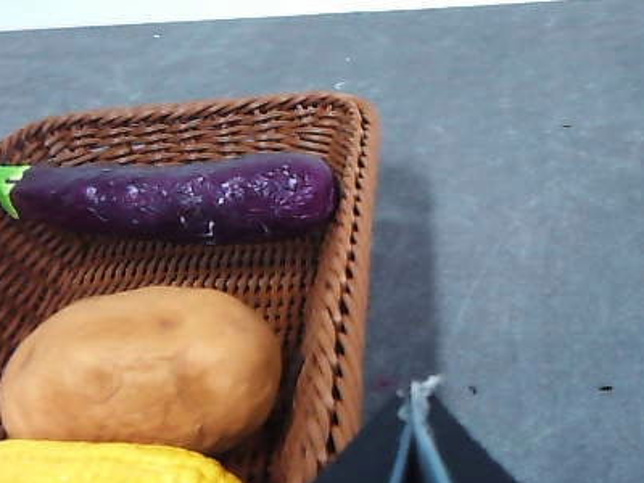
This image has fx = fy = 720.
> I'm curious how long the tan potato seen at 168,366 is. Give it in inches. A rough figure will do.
Around 3 inches long.
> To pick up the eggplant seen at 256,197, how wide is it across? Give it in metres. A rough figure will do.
Best guess: 0.03 metres.
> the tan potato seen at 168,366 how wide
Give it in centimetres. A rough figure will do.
About 5 centimetres across.
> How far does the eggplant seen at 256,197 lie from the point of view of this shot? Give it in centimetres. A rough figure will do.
Estimated at 30 centimetres.
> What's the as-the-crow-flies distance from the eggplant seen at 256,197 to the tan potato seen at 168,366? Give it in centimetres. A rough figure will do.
It's about 10 centimetres.
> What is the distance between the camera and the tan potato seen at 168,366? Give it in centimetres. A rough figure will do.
The tan potato seen at 168,366 sits about 22 centimetres away.
